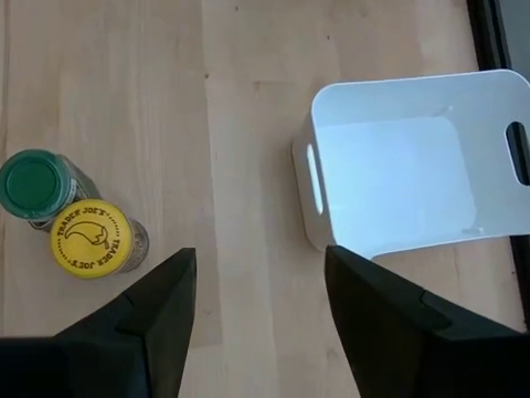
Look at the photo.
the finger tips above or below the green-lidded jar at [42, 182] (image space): below
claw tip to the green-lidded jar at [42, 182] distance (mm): 169
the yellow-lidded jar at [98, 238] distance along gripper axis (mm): 100
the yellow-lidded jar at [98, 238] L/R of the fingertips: left
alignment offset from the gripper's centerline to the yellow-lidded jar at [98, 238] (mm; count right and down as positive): [-87, 42]
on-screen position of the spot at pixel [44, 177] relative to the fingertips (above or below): above
